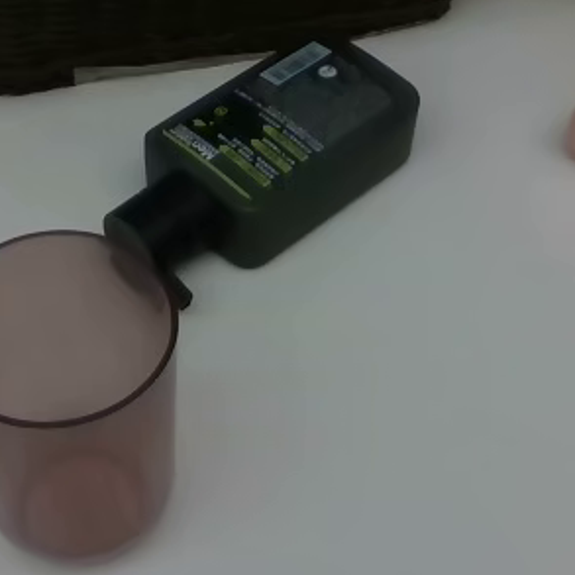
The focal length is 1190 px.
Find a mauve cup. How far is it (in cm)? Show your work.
Location: (55, 326)
Edge pixels: (54, 232), (54, 558)
Apparent span = 558 - 232 = 326 px
Physical span ~ 10.6 cm
Depth = focal length * physical span / apparent span = 1190 * 10.6 / 326 = 38.7 cm
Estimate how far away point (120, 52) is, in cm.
52.7
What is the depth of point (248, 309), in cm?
46.1
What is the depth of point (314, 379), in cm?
44.0
